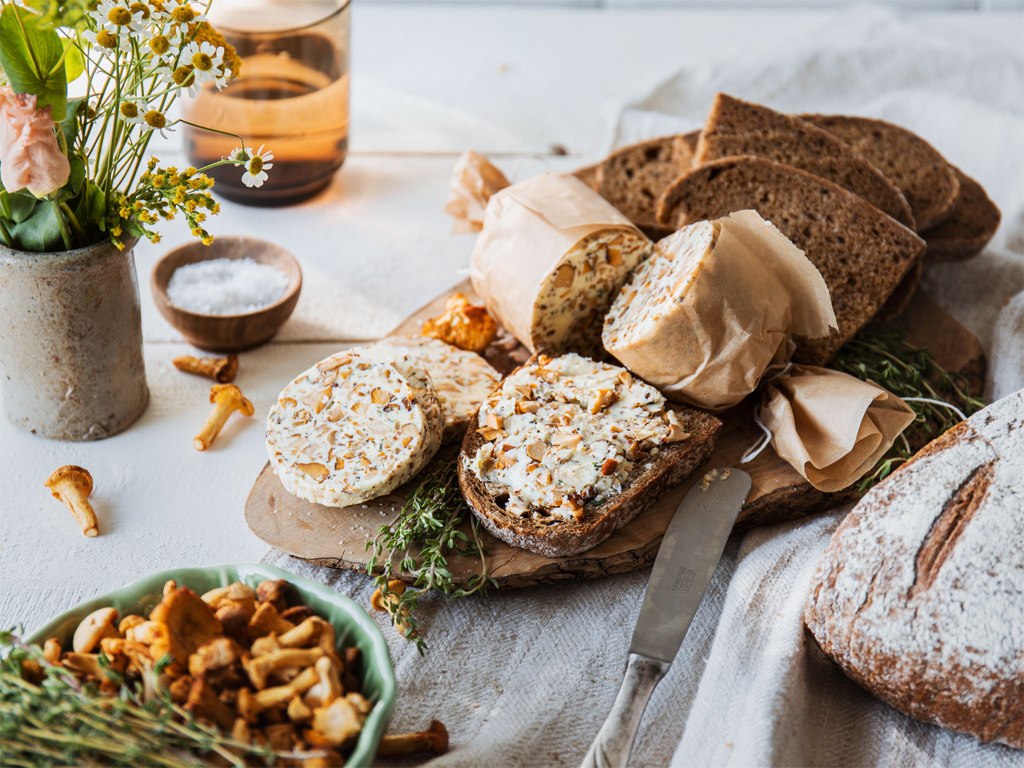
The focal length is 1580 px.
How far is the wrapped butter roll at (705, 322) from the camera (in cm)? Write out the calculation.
Opposite edges: (631, 371), (796, 246)
True span ≈ 9.0 cm
Span in pixels = √((796 - 631)² + (371 - 246)²) = 207 px
Distance = focal length · true span / span in pixels = 1580 · 9.0 / 207 = 68.7 cm
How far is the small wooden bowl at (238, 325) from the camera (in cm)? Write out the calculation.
Opposite edges: (151, 291), (300, 291)
True span ≈ 7.1 cm
Span in pixels = 300 - 151 = 149 px
Distance = focal length · true span / span in pixels = 1580 · 7.1 / 149 = 75.3 cm
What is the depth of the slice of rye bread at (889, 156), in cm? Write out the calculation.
Opposite edges: (803, 113), (924, 231)
True span ≈ 8.8 cm
Span in pixels = √((924 - 803)² + (231 - 113)²) = 169 px
Distance = focal length · true span / span in pixels = 1580 · 8.8 / 169 = 82.3 cm
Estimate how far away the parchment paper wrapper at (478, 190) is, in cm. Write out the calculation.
Opposite edges: (495, 165), (453, 232)
True span ≈ 4.1 cm
Span in pixels = √((495 - 453)² + (232 - 165)²) = 79 px
Distance = focal length · true span / span in pixels = 1580 · 4.1 / 79 = 82.0 cm
